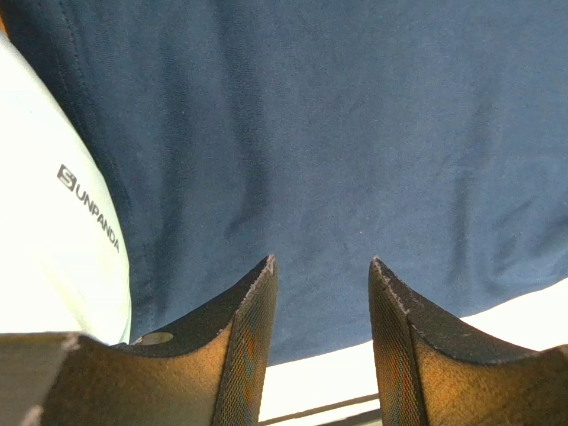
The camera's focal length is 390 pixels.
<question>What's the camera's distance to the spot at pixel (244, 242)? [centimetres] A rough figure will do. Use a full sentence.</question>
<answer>The camera is separated from the spot at pixel (244, 242) by 21 centimetres.</answer>
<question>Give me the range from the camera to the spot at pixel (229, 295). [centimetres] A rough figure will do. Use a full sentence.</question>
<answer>Looking through the camera, the spot at pixel (229, 295) is about 11 centimetres away.</answer>
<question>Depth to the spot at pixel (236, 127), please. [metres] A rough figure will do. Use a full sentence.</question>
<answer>The spot at pixel (236, 127) is at a depth of 0.19 metres.</answer>
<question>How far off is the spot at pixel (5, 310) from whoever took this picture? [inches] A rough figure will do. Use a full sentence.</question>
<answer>The camera sees the spot at pixel (5, 310) at a depth of 4 inches.</answer>
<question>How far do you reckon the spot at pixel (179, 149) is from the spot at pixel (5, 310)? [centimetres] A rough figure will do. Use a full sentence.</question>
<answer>The spot at pixel (5, 310) lies at a distance from the spot at pixel (179, 149) of about 10 centimetres.</answer>
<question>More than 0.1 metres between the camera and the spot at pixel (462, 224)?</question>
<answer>yes</answer>
